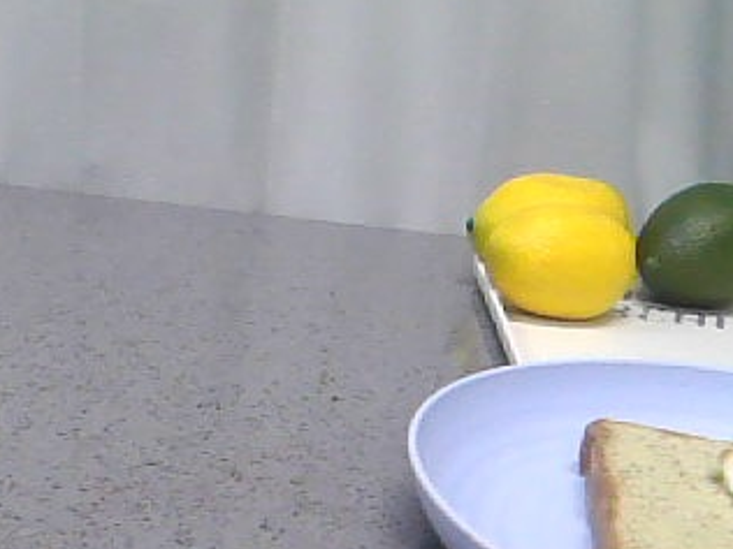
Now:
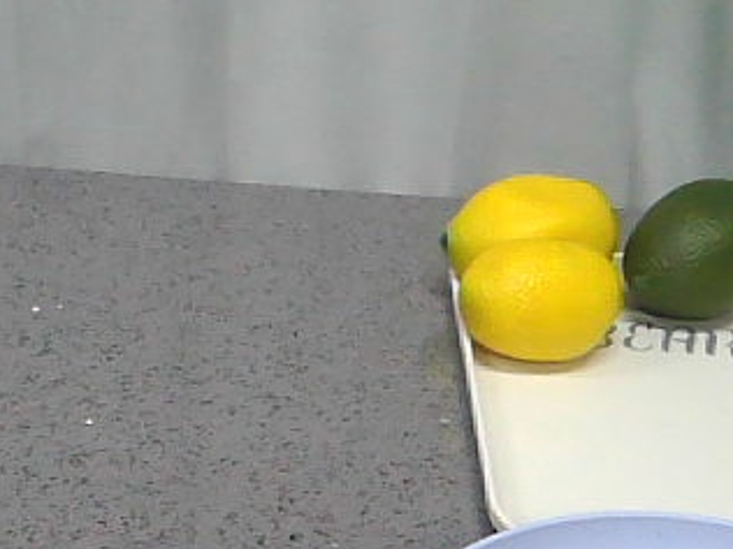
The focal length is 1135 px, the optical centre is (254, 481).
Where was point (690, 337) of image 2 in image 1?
[699, 318]
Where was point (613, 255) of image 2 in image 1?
[628, 229]
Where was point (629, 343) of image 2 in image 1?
[644, 318]
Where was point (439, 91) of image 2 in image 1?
[461, 137]
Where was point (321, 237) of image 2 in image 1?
[352, 247]
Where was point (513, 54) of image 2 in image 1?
[529, 104]
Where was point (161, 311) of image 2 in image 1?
[206, 275]
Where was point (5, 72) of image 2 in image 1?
[71, 105]
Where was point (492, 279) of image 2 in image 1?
[517, 229]
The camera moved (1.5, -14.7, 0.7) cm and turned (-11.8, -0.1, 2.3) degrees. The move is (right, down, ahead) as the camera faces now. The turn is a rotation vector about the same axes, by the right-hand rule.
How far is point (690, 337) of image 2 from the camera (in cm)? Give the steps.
Same point in image 1: (699, 318)
Lens distortion: small
With the camera's turn undone = (699, 318) rotated by (11.8, 0.1, -2.3) degrees = (714, 49)
Shift in y = 49 − 337 = -288 px
Pixels from centre = 49 − 481 = -432 px
Depth = (focal length × move down − pixels from centre × move ahead) / shift = (1135 × (-14.7) − (-432) × 0.7) / (-288) = (-16684.5 − (-302.4)) / (-288) = -16382.1 / (-288) = 56.9 cm
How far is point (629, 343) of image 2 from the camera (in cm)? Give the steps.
Same point in image 1: (644, 318)
Lens distortion: small
With the camera's turn undone = (644, 318) rotated by (11.8, 0.1, -2.3) degrees = (656, 51)
Shift in y = 51 − 343 = -292 px
Pixels from centre = 51 − 481 = -430 px
Depth = (focal length × move down − pixels from centre × move ahead) / shift = (1135 × (-14.7) − (-430) × 0.7) / (-292) = (-16684.5 − (-301)) / (-292) = -16383.5 / (-292) = 56.1 cm
